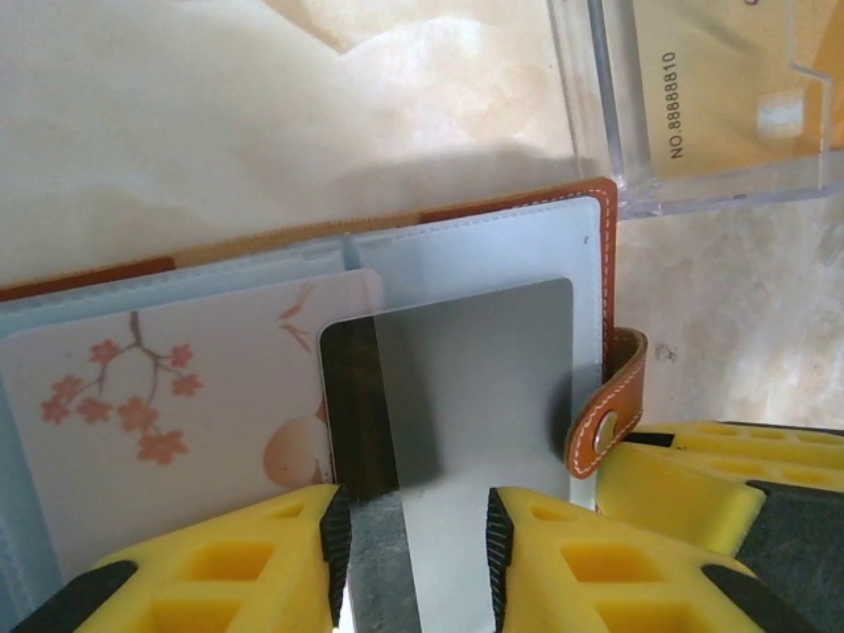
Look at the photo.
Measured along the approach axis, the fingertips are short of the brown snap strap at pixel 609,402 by 0.024 m.
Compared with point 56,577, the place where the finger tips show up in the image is higher.
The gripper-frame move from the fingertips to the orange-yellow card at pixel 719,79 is 0.070 m right, 0.070 m up and 0.063 m forward.
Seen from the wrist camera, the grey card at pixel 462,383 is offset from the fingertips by 0.008 m right.
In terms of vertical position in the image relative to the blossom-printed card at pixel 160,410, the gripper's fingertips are further down.
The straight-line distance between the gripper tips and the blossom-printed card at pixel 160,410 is 0.047 m.
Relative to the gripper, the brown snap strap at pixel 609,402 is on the right.
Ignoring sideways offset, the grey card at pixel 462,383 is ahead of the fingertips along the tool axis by 0.015 m.
